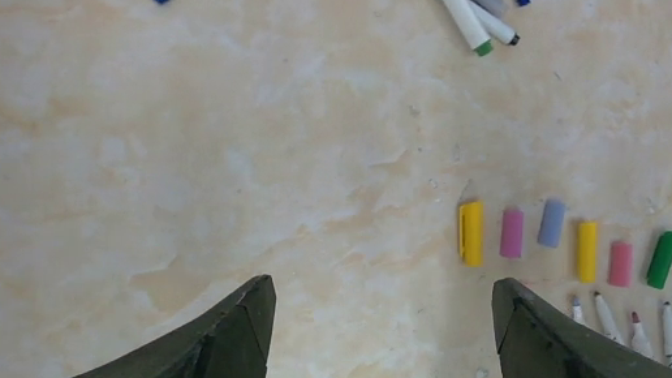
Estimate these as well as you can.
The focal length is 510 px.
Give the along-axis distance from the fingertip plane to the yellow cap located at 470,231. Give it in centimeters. roughly 12.3 cm
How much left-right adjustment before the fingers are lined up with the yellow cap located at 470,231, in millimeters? right by 53 mm
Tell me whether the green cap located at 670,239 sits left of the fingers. no
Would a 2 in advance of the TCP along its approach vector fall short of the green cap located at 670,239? yes
